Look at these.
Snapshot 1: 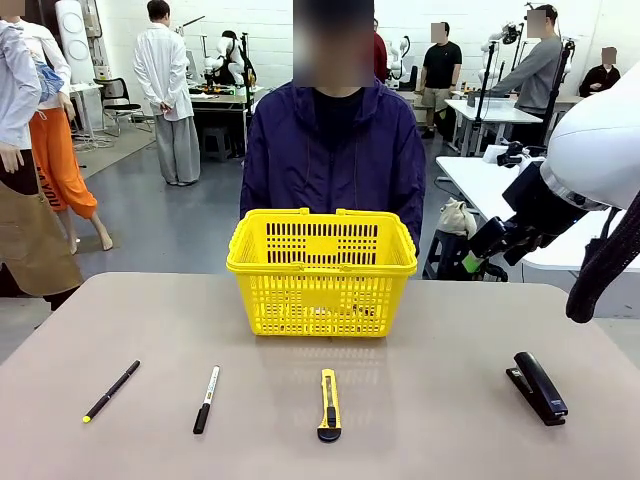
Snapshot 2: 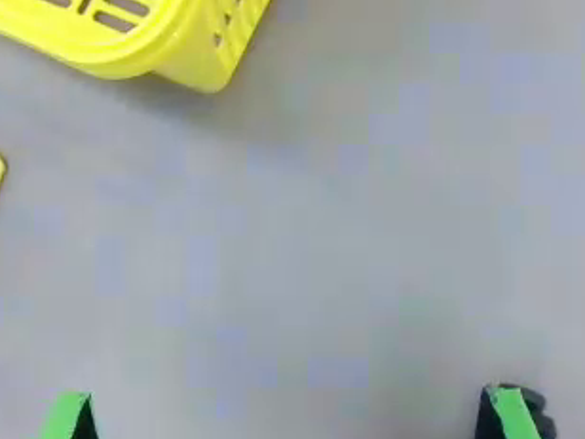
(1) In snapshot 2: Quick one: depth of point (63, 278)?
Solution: 40.6 cm
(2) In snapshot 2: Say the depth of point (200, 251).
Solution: 39.7 cm
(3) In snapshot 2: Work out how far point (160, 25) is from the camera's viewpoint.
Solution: 20.5 cm
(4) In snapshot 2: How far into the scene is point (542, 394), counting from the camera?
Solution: 36.8 cm
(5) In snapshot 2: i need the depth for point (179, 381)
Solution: 39.3 cm
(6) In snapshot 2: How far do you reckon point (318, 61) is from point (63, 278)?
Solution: 20.3 cm
